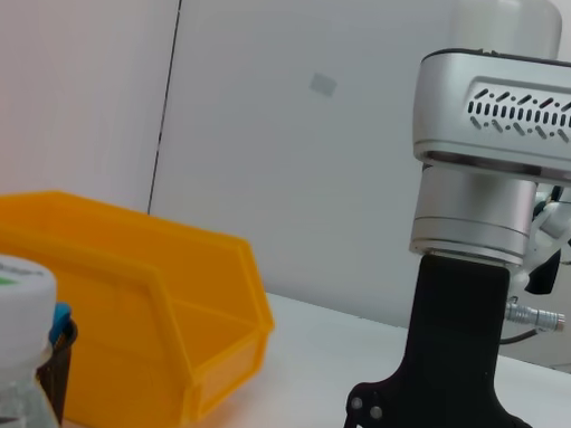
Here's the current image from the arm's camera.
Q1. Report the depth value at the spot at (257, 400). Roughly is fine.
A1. Around 53 centimeters

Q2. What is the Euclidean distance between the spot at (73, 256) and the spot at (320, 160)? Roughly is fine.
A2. Around 46 centimeters

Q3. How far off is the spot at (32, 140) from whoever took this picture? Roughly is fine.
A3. Around 63 centimeters

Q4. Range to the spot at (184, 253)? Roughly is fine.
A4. Around 53 centimeters

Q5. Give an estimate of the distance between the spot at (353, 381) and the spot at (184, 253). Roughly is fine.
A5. Around 20 centimeters

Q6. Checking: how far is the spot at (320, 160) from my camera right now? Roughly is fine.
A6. Around 83 centimeters

